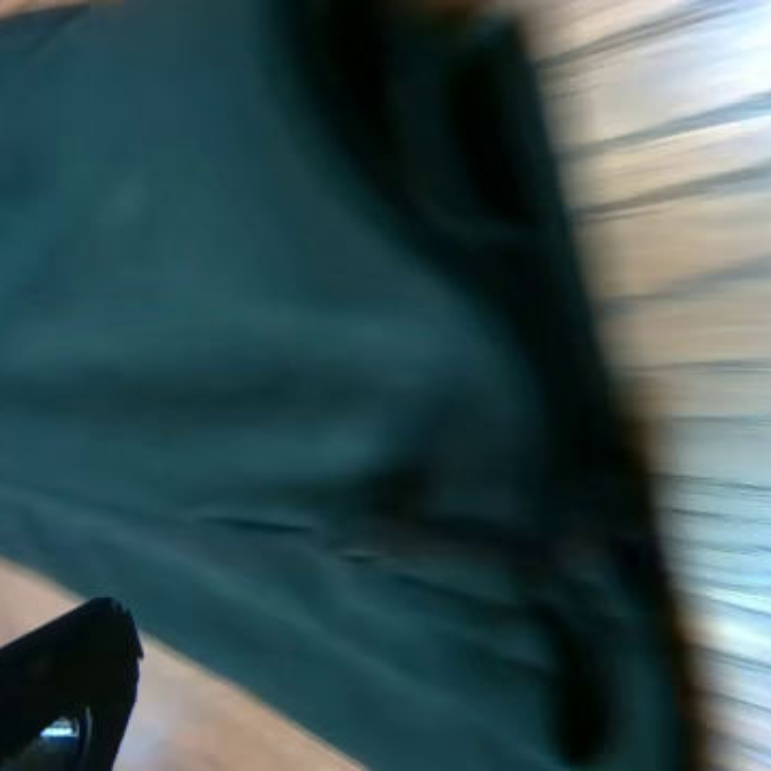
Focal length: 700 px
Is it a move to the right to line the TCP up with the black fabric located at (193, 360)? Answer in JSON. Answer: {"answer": false}
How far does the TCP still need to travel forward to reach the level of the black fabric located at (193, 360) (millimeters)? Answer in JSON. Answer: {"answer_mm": 65}
